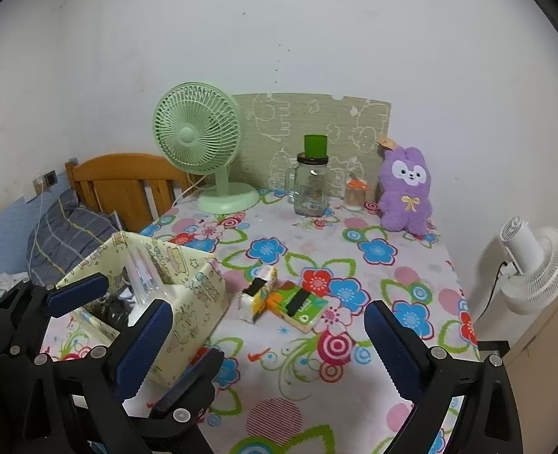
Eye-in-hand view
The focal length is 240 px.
Operator: Distance, the point at (233, 356) to the small yellow-and-white tissue pack at (258, 298)? (Unit: centimetres)
Write 'none' for anything that's not in the picture.
Robot: Roughly 8.1 centimetres
Operator: Give a pixel on the purple plush bunny, and its distance along the optical axis in centimetres. Write 'none' for anything that's not in the picture.
Robot: (406, 195), 47.5 centimetres
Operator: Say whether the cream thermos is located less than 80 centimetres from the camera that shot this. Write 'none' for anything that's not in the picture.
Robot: none
Operator: What depth does the camera see the point at (179, 143) at? (Unit: centimetres)
Robot: Roughly 44.8 centimetres
Operator: distance from camera to the green packet? (Unit: centimetres)
Write 'none' for anything that's not in the picture.
Robot: Roughly 30.0 centimetres
